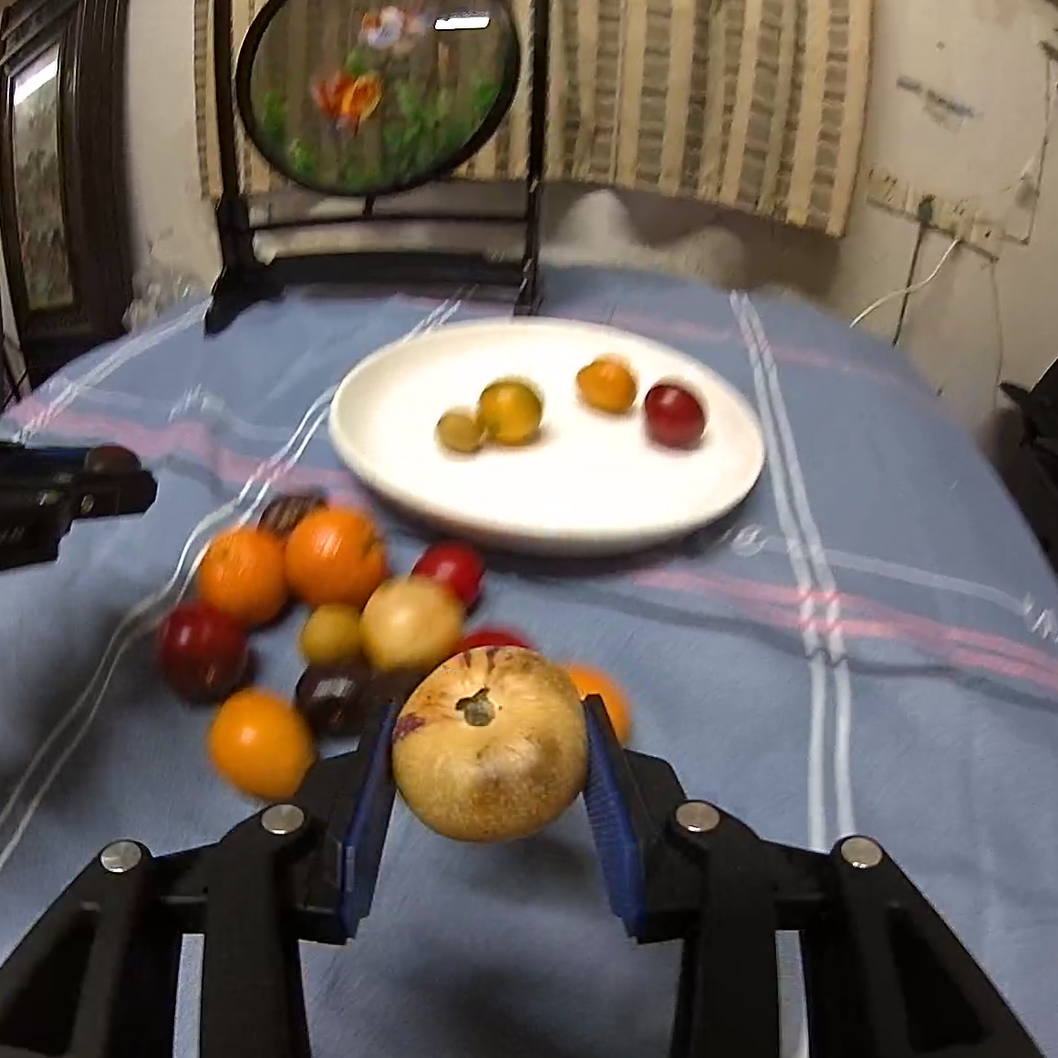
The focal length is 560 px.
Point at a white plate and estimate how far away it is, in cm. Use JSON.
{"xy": [587, 491], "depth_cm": 29.9}
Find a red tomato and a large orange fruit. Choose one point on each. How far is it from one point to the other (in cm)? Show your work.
Red tomato: at (455, 565), depth ~ 23.2 cm
Large orange fruit: at (334, 548), depth ~ 22.1 cm
Difference in the image plane ~ 4.9 cm
Depth difference = 23.2 - 22.1 = 1.1 cm
Distance = sqrt(difference in the image plane**2 + depth difference**2) = sqrt(4.9**2 + 1.1**2) = 5.0 cm
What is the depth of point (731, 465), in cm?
30.0
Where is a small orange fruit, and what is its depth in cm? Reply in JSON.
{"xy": [243, 569], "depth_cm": 21.9}
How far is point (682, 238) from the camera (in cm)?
94.9
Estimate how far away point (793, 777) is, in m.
0.180
